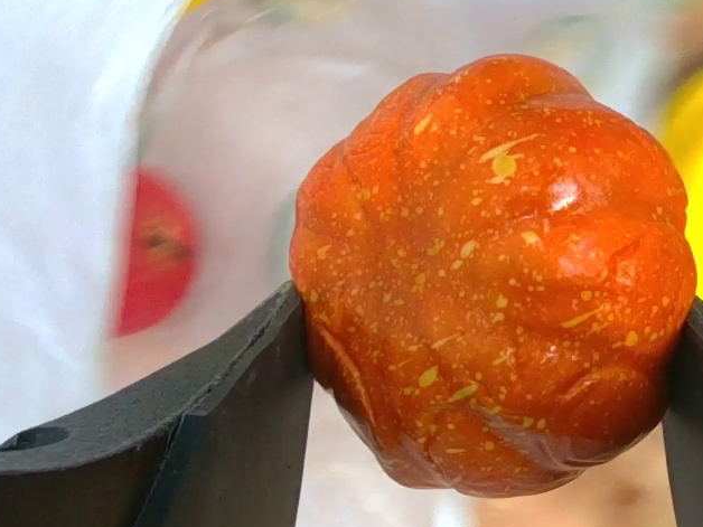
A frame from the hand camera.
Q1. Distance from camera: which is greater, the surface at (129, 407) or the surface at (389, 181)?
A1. the surface at (389, 181)

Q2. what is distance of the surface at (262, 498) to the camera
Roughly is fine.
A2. 11 cm

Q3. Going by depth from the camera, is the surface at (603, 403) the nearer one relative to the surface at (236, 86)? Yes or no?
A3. yes

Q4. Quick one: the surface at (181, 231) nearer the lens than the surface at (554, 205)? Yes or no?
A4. no

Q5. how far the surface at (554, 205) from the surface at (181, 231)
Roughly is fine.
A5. 28 cm

